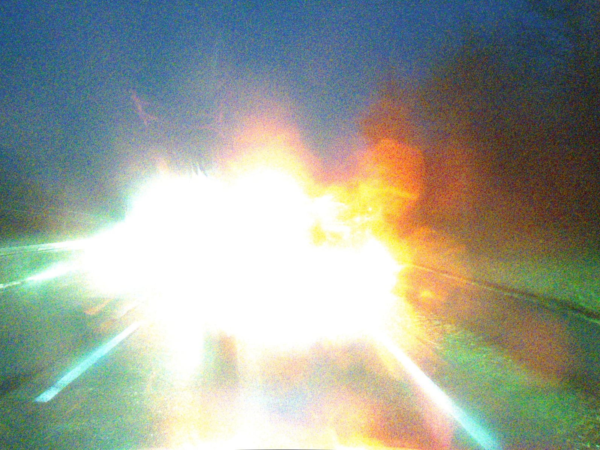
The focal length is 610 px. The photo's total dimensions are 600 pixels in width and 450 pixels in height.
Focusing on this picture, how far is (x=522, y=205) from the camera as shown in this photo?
833 inches

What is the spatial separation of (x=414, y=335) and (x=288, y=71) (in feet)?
12.9

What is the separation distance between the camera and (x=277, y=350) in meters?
6.38

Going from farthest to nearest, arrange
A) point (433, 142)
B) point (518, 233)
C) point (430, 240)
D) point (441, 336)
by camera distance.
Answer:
point (433, 142), point (430, 240), point (518, 233), point (441, 336)

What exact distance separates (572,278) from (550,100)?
6099 mm

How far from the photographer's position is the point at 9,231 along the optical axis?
37.3 meters

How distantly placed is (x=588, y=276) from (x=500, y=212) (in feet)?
27.0

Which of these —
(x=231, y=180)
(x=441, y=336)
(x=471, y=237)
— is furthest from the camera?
(x=471, y=237)

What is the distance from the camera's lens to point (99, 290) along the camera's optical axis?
508 inches

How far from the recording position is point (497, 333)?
790 cm

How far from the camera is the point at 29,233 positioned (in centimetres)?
4044

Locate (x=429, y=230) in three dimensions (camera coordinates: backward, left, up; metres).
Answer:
(-31.72, -6.75, -0.27)

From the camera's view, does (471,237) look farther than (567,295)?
Yes

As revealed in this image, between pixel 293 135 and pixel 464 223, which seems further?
pixel 464 223

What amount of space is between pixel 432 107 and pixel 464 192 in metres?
3.81

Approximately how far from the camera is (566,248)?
54.7ft

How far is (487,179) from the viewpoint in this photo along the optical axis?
26.1 meters

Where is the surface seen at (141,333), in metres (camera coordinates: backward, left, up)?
(-8.18, 2.16, -1.41)

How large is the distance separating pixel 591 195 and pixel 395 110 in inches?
972

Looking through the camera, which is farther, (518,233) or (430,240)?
(430,240)

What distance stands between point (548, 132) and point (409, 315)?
48.8 ft

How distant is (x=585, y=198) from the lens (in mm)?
16631

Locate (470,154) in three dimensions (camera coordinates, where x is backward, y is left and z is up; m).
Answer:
(-26.34, -7.34, 2.90)
